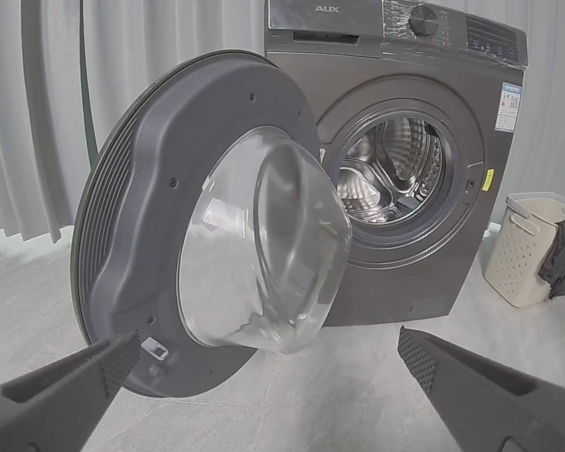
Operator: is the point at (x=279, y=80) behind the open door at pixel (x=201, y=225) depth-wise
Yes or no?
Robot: Yes
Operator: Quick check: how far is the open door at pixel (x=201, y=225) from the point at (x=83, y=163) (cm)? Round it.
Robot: 103
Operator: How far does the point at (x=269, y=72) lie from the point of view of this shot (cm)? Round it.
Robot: 28
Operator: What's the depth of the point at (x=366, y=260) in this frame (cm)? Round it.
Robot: 67
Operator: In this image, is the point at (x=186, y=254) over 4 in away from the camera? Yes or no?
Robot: Yes
